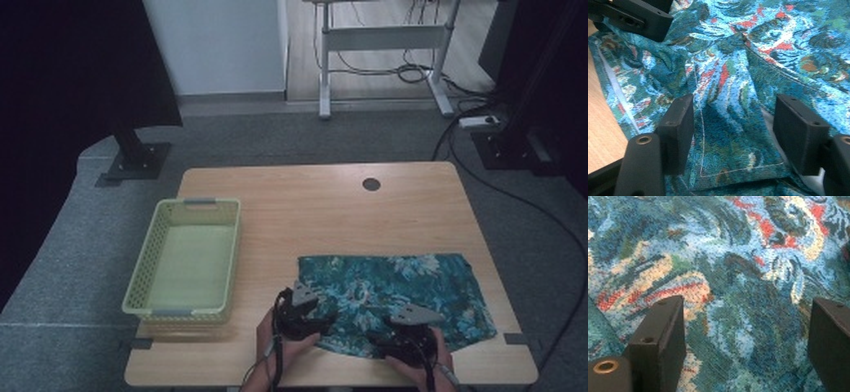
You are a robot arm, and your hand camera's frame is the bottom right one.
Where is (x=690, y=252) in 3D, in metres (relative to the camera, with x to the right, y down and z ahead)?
(-0.011, -0.017, 0.113)

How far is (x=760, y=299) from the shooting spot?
11.4 centimetres

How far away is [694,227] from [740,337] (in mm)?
54

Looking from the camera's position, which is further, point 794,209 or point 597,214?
point 794,209

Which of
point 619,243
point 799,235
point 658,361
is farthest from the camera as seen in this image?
point 799,235

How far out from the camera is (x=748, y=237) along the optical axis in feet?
0.47

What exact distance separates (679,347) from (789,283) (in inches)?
2.74

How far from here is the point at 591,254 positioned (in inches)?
3.87

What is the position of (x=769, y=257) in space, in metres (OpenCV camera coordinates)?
(0.025, -0.018, 0.138)

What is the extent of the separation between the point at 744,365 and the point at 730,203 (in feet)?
0.31

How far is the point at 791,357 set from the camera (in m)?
0.11

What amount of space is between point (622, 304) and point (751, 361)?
51mm

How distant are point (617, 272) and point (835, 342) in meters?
0.07

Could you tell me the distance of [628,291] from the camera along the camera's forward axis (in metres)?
0.10

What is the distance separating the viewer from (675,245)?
11.2 centimetres

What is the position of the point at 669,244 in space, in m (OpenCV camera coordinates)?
(-0.019, -0.020, 0.111)

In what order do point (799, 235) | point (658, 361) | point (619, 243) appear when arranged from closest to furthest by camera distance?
1. point (658, 361)
2. point (619, 243)
3. point (799, 235)

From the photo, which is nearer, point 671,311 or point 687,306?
point 671,311

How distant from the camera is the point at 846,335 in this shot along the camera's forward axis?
0.234 feet

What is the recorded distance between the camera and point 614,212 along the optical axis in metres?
0.11

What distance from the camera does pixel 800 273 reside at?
0.14 m

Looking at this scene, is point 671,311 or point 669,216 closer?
point 671,311

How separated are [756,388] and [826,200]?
0.13 metres
